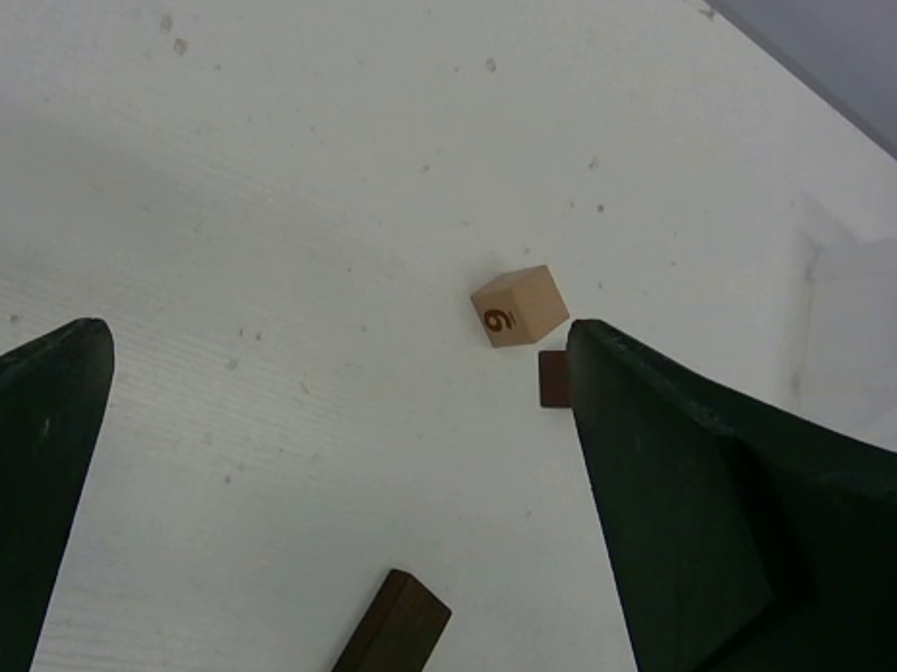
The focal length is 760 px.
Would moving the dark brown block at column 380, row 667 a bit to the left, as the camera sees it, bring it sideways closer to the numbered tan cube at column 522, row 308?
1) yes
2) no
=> 2
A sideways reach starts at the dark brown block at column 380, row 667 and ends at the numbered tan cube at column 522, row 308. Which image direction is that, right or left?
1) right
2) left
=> 1
